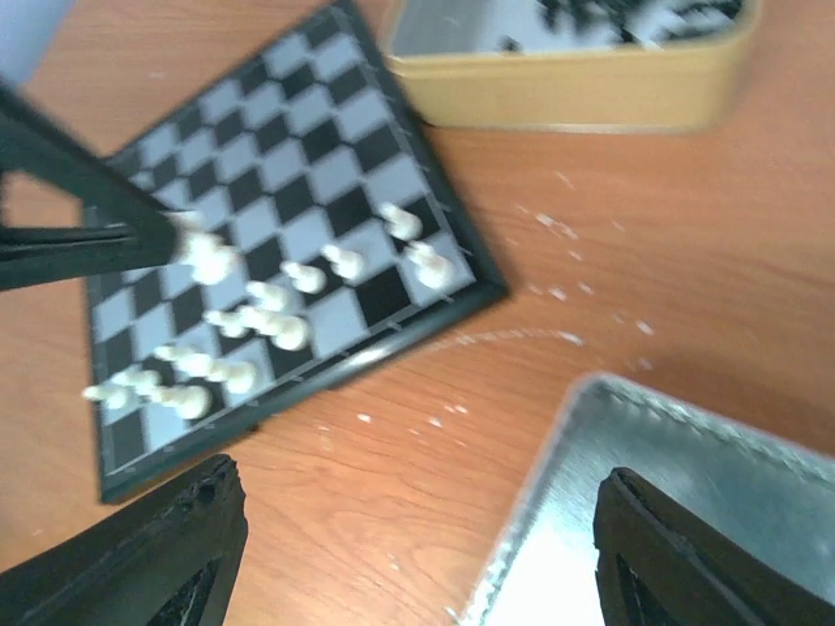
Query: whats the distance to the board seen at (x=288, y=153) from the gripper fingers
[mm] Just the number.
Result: 300
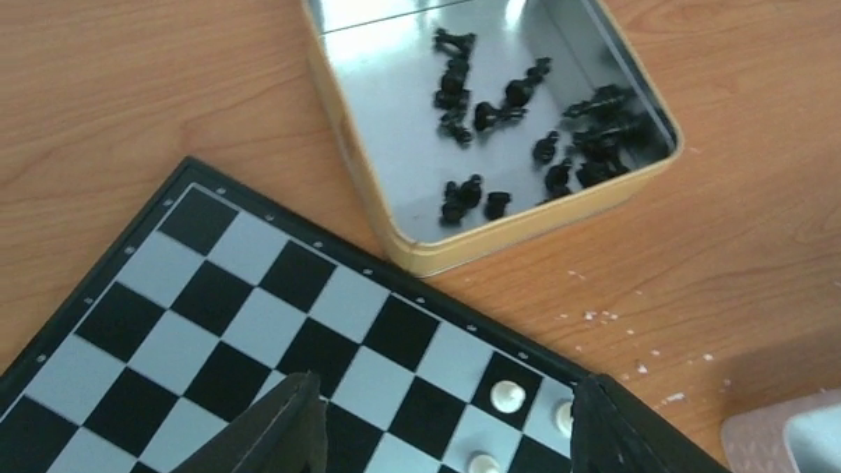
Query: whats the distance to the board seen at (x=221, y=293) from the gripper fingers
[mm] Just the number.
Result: 224
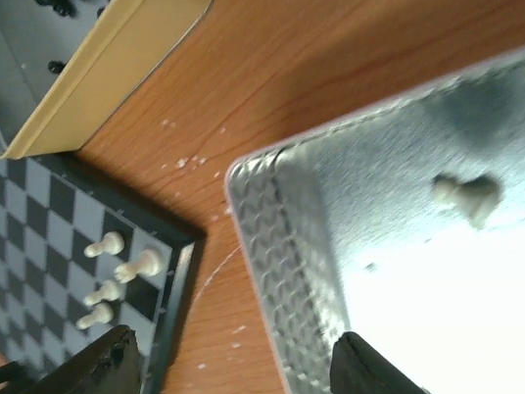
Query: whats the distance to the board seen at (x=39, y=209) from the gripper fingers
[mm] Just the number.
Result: 277
